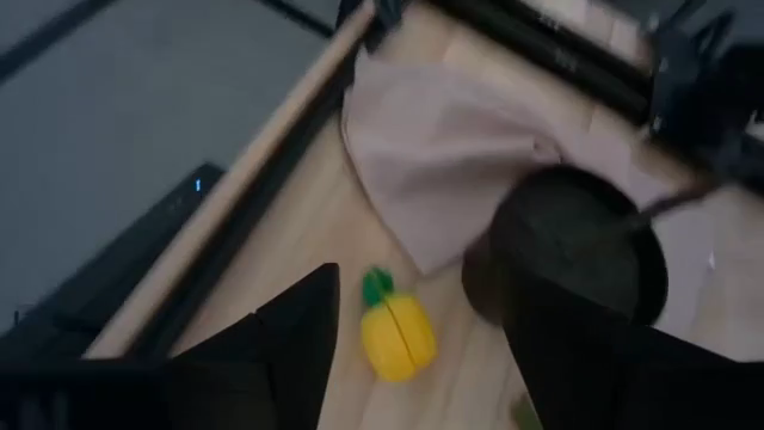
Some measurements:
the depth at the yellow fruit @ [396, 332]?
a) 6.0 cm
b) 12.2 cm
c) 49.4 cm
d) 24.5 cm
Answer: d
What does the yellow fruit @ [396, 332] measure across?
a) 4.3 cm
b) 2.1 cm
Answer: a
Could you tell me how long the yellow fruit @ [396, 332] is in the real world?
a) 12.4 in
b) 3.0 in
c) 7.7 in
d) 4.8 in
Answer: b
